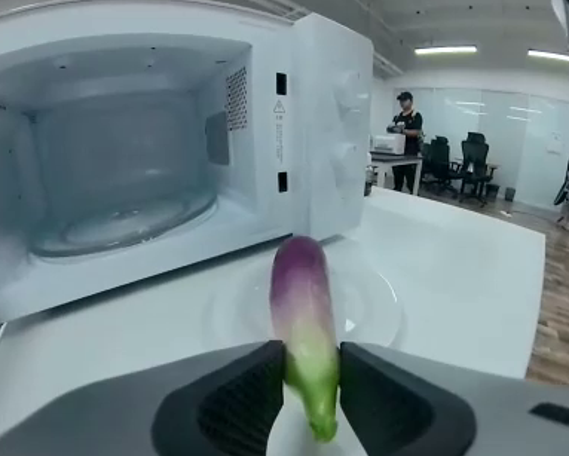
What distance separates the point at <477, 156> from the camera? [inches] Just the number.
Answer:
108.4
If I'm looking through this camera, how far away is the point at <384, 321>? [inches] Just the number.
Answer:
6.0
Which object has the greater depth, the point at <495, 152> or the point at <141, 348>?
Answer:
point at <495, 152>
The point at <480, 357> from the point at <495, 152>, distance? [inches] Just the number.
Answer:
220.3
Tell me the distance from the viewpoint to the point at <453, 64>. [inches] Just the number.
Answer:
135.3
